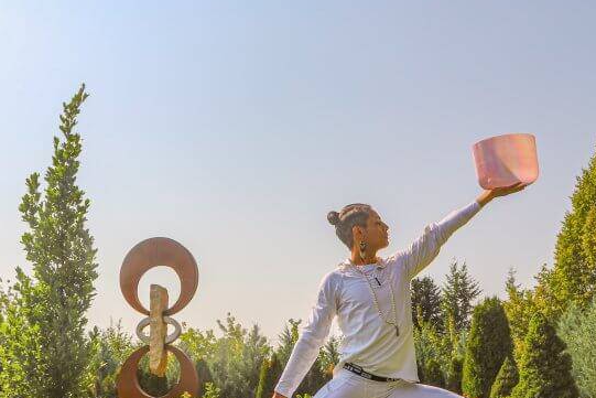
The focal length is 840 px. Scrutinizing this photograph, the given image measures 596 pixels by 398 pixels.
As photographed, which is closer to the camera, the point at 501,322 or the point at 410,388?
the point at 410,388

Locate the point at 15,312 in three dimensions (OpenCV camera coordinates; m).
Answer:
(-4.43, 1.78, 12.92)

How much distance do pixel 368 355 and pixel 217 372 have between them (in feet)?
45.5

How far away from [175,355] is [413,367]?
31.6 feet

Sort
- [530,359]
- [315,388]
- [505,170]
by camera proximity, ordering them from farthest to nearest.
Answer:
[315,388], [530,359], [505,170]

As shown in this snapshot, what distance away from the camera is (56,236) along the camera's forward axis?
13.0 metres

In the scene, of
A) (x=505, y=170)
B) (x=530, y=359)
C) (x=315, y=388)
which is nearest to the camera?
(x=505, y=170)

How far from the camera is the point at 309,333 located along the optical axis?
17.5ft

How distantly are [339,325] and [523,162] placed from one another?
151cm

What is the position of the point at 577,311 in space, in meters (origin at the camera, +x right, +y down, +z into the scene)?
(7.05, 2.85, 21.34)

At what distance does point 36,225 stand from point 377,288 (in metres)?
8.97

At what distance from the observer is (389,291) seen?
5.23 meters

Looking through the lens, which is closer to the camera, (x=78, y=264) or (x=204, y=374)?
(x=78, y=264)

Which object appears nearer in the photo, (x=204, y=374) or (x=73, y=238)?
(x=73, y=238)

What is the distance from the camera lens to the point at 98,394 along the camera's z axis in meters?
19.1

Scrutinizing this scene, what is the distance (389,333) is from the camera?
512 centimetres

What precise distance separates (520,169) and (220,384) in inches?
546

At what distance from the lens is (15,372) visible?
12.5m

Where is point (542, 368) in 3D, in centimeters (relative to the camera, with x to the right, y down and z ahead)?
(355, 247, 1222)

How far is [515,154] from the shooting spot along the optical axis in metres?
5.13

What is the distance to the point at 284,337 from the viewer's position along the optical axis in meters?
18.0

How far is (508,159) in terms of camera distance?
513 cm

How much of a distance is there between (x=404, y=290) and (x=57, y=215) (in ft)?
29.3
